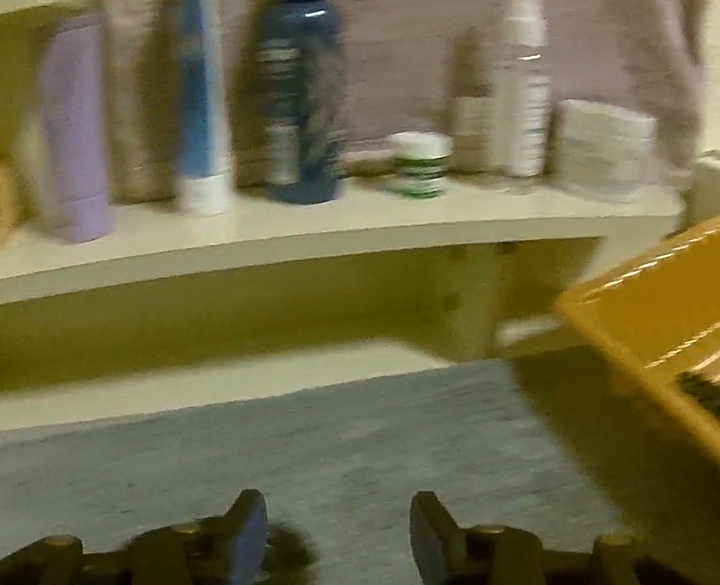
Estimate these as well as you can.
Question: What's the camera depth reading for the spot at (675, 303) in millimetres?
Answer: 327

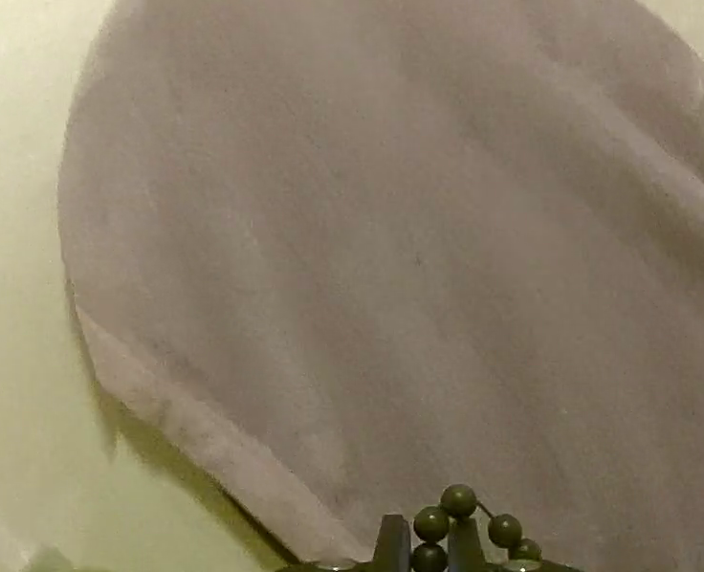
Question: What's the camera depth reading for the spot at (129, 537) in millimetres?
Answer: 305

